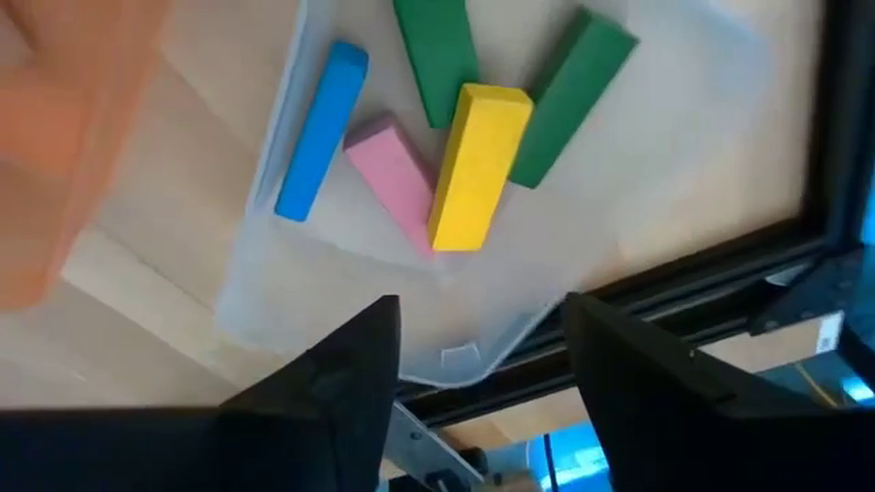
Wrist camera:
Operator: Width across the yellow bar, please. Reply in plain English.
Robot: Somewhere near 3 cm.
